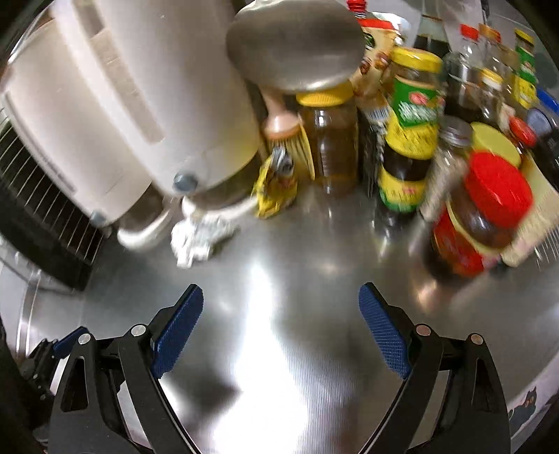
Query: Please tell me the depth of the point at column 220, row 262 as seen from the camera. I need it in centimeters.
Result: 25.5
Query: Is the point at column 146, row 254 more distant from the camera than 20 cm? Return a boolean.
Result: true
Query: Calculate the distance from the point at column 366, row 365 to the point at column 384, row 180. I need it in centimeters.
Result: 17.7
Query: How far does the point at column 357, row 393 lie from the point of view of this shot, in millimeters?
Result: 140
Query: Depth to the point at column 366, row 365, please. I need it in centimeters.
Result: 15.3
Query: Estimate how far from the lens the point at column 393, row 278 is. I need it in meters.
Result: 0.192
